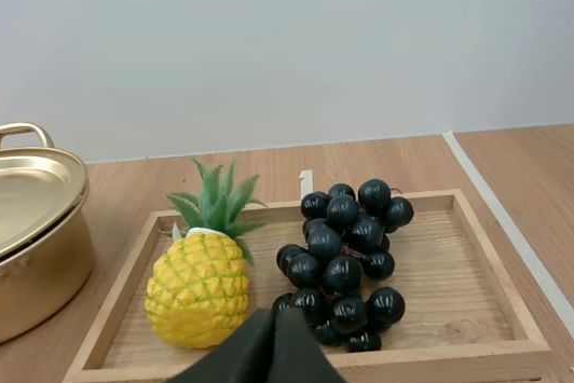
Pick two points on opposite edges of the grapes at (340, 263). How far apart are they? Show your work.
Physical span: about 7.6 cm
Opposite edges: (276, 257), (394, 268)
Span in pixels = sqrt((394 - 276)^2 + (268 - 257)^2) = 119 px
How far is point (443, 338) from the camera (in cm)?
24.6
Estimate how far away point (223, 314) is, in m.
0.23
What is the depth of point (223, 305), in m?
0.23
